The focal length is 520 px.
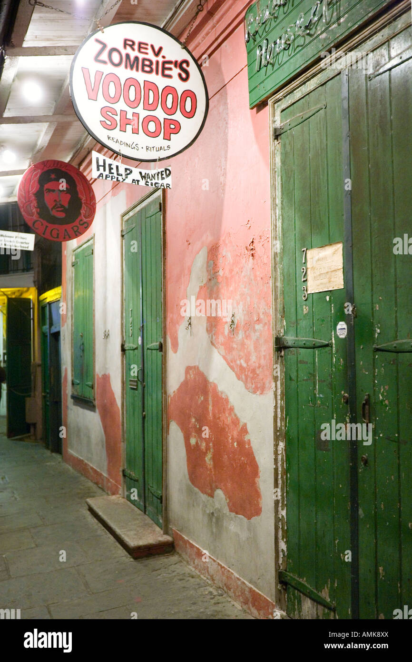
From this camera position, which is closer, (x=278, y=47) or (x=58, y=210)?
(x=278, y=47)

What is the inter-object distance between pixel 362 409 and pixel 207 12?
3.11 meters

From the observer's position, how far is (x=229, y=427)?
143 inches

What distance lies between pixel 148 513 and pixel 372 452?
3.27 metres

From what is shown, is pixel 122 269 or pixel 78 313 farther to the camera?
pixel 78 313

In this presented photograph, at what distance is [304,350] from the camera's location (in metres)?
2.88

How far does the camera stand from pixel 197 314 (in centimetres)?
412

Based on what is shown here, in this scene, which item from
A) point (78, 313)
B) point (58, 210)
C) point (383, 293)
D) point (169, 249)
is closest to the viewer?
point (383, 293)

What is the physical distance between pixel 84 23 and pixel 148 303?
8.14 ft

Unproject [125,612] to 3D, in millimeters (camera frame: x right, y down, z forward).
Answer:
(-526, 1845, 3428)

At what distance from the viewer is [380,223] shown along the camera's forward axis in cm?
236

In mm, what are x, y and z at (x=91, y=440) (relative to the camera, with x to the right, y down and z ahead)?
(-1573, 1501, 7188)

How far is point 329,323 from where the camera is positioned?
2.66 metres

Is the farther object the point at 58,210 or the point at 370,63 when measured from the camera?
the point at 58,210

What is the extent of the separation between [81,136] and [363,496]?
5.75 meters

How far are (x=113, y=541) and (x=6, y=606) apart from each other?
1310 millimetres

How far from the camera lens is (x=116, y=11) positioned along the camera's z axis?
4137 mm

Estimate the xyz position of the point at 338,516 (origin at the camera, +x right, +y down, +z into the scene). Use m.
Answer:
(0.66, 0.92, 2.61)

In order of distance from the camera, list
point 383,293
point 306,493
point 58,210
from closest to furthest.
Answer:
point 383,293
point 306,493
point 58,210

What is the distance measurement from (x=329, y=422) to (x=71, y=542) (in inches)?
126

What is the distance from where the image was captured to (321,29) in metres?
2.69

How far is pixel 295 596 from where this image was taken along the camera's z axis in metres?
2.93

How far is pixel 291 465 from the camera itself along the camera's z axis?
118 inches
